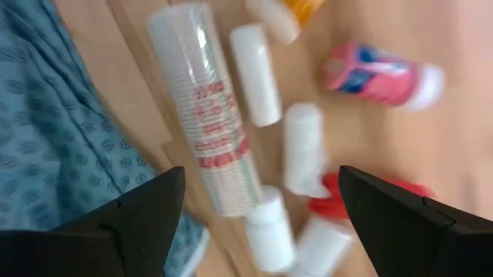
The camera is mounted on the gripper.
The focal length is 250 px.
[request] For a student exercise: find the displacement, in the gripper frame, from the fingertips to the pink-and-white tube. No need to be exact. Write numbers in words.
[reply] Right three inches, up one inch, forward four inches
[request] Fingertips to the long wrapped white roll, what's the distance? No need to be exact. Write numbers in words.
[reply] Three inches
